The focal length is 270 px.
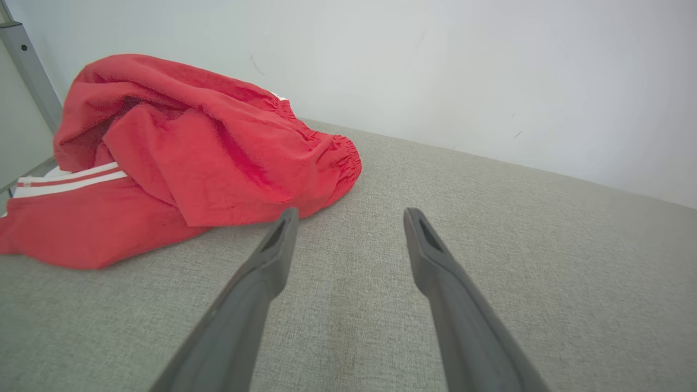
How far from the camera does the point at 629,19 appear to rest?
405 mm

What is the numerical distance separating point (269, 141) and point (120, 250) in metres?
0.124

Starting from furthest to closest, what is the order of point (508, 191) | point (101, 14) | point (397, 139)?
point (101, 14), point (397, 139), point (508, 191)

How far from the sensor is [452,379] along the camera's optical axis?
0.062 metres

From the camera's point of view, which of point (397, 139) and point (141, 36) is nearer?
point (397, 139)

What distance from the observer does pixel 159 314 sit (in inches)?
6.47

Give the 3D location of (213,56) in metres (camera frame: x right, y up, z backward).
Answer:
(-0.261, 0.259, -0.516)

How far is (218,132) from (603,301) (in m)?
0.342

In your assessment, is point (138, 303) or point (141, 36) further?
point (141, 36)

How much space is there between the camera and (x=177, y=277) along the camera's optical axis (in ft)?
0.597

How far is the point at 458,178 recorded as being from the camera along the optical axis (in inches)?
13.02

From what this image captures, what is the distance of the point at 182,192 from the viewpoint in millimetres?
171

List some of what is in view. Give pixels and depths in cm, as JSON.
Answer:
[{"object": "grey bench", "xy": [544, 261], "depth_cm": 24.2}, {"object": "crumpled red garment", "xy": [207, 158], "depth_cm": 17.4}]

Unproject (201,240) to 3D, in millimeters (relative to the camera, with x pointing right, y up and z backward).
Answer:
(-112, -40, -205)

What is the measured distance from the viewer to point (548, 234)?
0.274 m

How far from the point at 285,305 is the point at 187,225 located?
0.301 ft

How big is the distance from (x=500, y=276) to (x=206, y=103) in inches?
10.29

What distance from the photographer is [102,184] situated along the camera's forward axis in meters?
0.187
